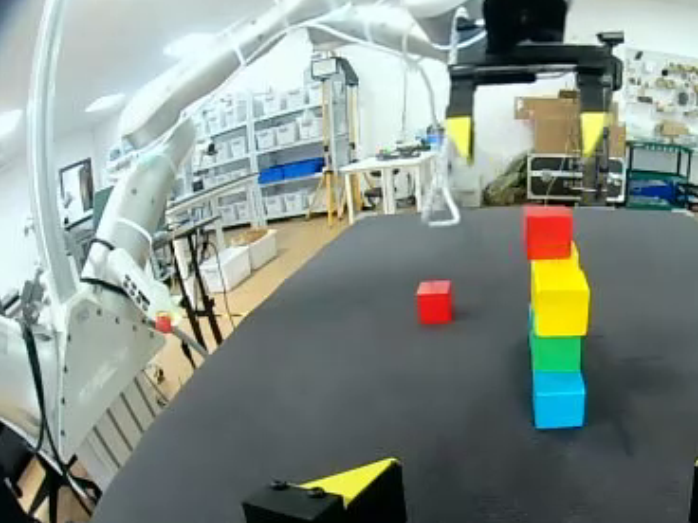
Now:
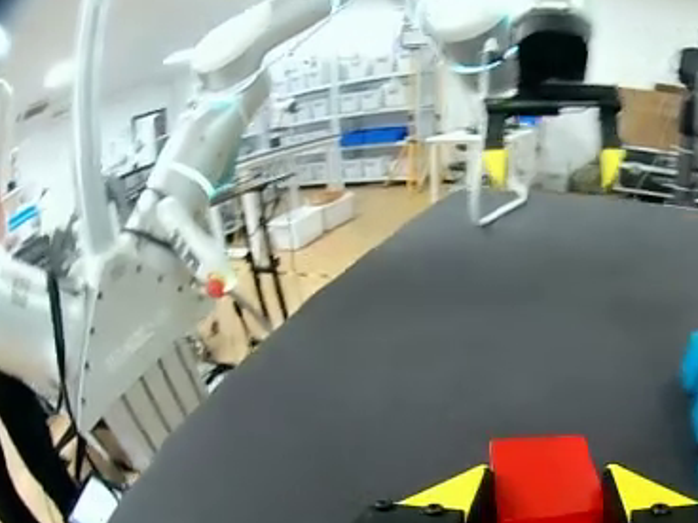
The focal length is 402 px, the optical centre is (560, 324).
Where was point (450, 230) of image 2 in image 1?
[355, 252]
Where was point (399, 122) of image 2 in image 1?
[315, 154]
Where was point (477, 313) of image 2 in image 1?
[372, 314]
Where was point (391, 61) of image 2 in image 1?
[303, 93]
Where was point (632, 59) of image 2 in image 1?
hidden
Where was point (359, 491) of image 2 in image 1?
[286, 441]
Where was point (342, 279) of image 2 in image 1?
[268, 302]
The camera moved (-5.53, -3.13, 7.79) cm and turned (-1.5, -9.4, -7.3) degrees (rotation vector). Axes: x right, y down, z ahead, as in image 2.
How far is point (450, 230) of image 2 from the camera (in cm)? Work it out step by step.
In image 1: (355, 252)
Lens distortion: too large to triangulate
Depth ~ 50.0 cm
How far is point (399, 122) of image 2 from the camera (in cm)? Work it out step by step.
In image 1: (315, 154)
Lens distortion: too large to triangulate
Depth ~ 385.7 cm
